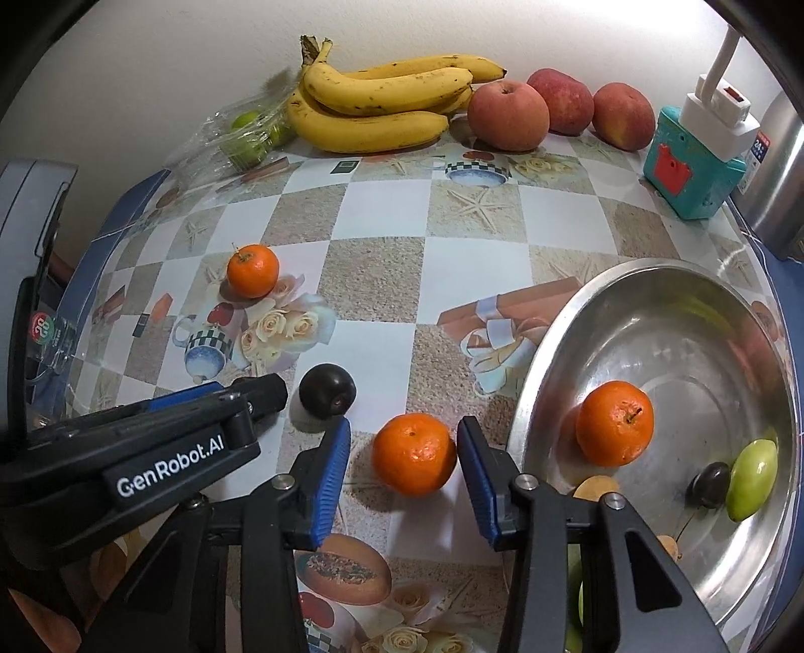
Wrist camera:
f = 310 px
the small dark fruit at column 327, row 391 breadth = 3 centimetres
